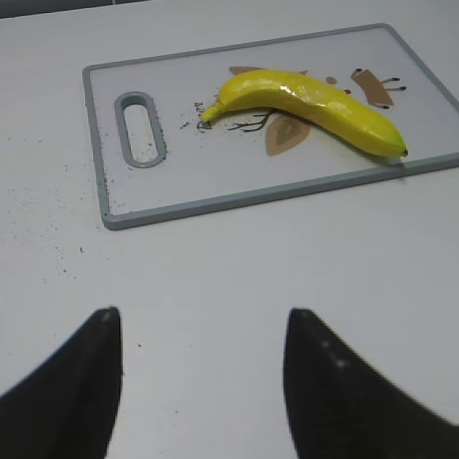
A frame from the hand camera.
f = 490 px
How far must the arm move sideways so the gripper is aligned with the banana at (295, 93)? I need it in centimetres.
8.7 cm right
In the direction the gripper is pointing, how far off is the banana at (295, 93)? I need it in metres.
Approximately 0.355 m
